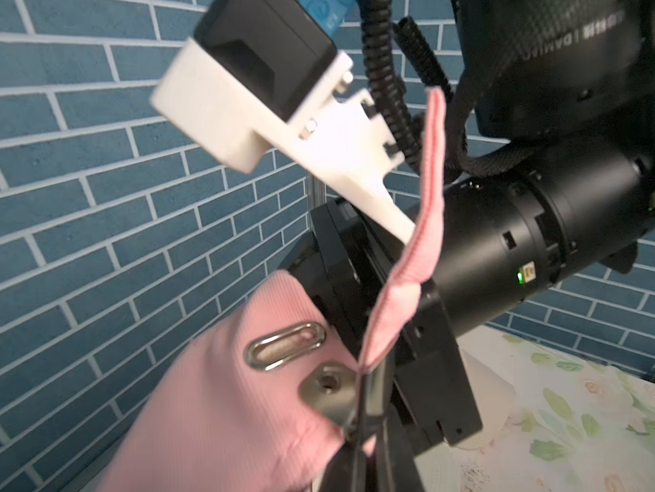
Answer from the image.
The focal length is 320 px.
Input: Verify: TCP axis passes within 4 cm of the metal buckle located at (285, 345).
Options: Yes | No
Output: Yes
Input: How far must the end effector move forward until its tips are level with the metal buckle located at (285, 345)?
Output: 0.9 cm
